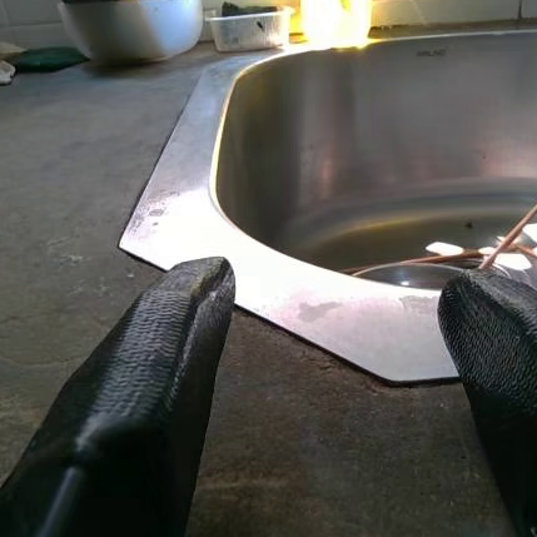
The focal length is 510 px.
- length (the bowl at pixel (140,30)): 12.5 cm.
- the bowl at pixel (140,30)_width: 5.3 cm.
